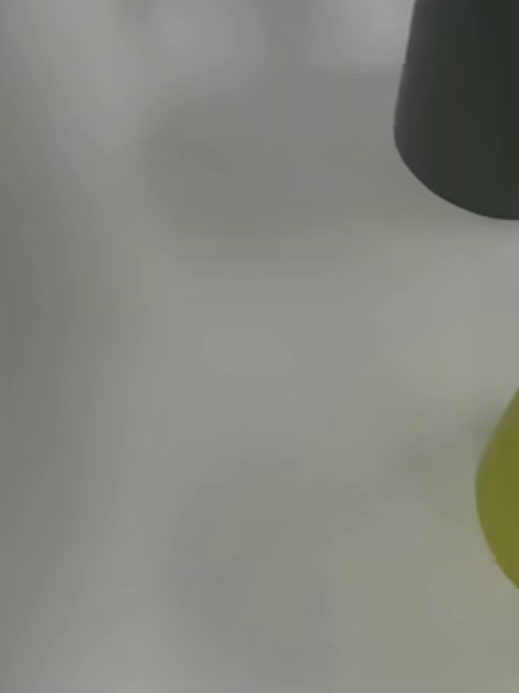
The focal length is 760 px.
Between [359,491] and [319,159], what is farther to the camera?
[319,159]

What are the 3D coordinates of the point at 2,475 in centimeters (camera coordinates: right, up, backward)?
(-15.2, -7.7, -44.5)

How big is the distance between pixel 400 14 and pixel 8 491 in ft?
1.826

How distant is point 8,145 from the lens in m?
0.591

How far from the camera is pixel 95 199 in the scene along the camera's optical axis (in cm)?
57.0

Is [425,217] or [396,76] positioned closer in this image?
[425,217]

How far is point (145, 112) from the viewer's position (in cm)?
62.4

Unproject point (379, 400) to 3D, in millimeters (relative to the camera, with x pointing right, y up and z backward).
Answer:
(79, -36, -504)

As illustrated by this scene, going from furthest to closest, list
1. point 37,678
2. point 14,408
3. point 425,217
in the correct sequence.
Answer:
point 425,217, point 14,408, point 37,678

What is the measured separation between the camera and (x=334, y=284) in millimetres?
553

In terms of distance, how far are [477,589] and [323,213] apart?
0.979 feet

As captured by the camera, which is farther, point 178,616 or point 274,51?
point 274,51

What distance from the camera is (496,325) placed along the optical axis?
0.546 metres

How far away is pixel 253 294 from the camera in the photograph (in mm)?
541

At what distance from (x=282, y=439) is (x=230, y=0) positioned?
433 mm

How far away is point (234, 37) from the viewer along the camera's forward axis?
2.251 feet

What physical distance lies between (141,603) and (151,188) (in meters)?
0.311

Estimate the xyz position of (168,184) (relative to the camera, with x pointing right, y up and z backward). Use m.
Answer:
(-0.068, 0.120, -0.586)

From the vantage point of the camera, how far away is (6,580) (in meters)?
0.411

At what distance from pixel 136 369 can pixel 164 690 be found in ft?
0.661

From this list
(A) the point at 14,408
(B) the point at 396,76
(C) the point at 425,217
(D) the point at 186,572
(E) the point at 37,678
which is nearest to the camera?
(E) the point at 37,678

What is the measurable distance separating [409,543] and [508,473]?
78 millimetres

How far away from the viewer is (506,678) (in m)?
0.411
